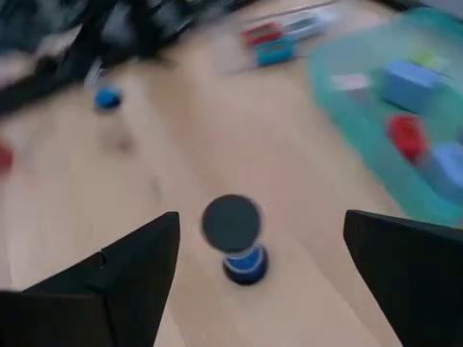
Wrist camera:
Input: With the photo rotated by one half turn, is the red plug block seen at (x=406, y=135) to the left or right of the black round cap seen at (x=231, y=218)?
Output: left
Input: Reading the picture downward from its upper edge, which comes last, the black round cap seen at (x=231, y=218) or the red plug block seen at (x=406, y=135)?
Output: the black round cap
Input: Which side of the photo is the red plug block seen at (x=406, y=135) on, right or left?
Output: right
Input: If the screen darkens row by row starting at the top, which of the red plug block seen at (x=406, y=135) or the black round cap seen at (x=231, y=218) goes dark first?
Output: the red plug block
